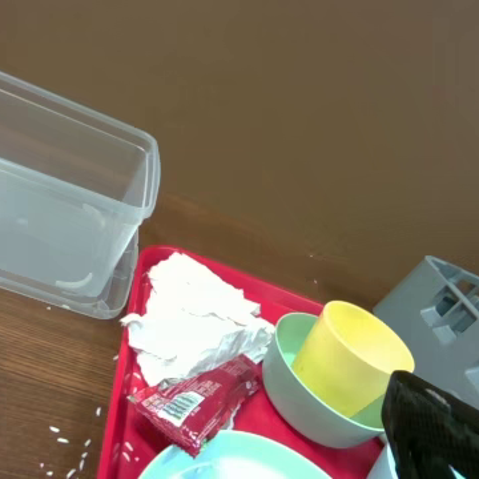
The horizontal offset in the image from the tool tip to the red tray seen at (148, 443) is 1.8 cm to the left.
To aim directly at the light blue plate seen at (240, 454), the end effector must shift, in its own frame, down.
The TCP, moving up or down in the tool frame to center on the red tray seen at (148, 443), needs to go 16.7 cm down.
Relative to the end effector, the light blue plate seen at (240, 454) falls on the right.
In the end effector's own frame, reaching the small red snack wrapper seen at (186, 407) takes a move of 0.7 cm to the right, 15.0 cm down and 13.4 cm forward.
